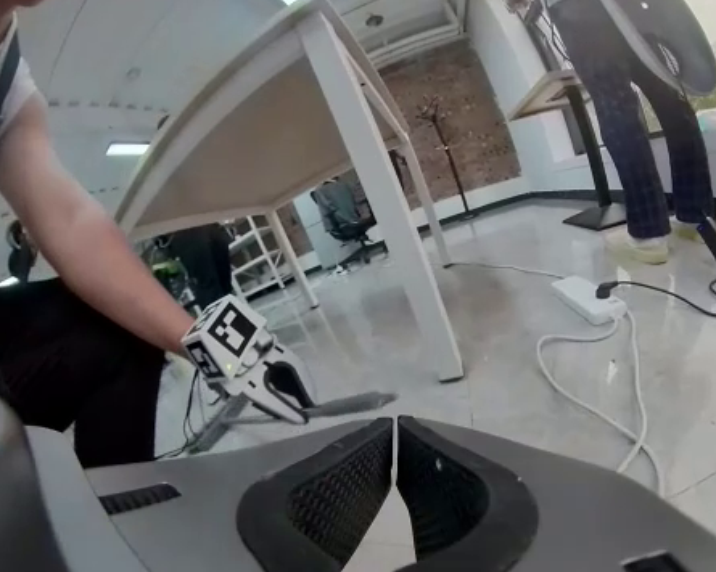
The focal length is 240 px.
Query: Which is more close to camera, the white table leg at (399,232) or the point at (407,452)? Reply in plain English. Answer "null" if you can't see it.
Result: the point at (407,452)
